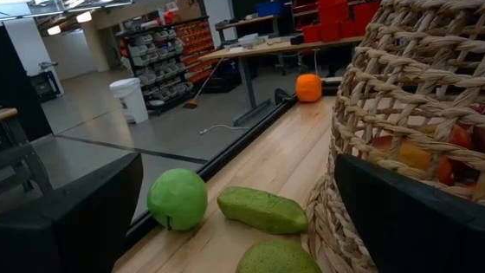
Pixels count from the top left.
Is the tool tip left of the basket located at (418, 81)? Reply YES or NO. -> YES
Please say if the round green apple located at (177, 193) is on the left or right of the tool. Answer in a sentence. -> The round green apple located at (177, 193) lies to the gripper's left.
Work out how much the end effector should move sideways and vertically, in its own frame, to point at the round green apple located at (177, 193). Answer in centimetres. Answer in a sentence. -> In the end effector's frame, pointing the fingers straight at the round green apple located at (177, 193) calls for a shift of 6.4 centimetres left and 15.6 centimetres down.
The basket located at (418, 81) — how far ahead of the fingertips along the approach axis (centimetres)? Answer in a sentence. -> The axial distance from the jaws to the basket located at (418, 81) is 7.1 centimetres.
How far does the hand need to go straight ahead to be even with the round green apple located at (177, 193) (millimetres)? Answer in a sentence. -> In the gripper's forward direction, the gap from the tips to the round green apple located at (177, 193) measures 207 millimetres.
